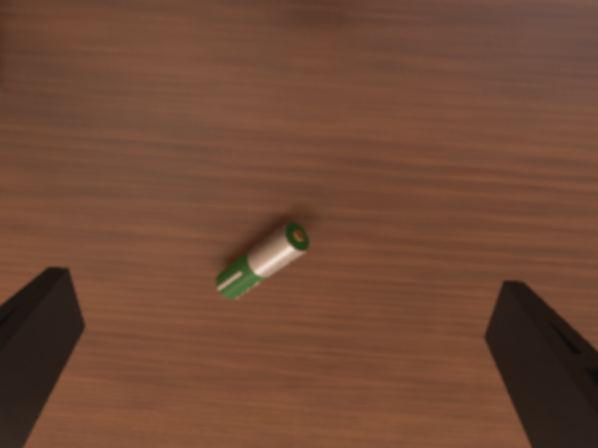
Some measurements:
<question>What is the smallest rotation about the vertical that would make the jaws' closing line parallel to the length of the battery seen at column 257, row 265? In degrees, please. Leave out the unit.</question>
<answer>51</answer>
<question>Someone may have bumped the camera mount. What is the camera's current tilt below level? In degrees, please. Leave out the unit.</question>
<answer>42</answer>
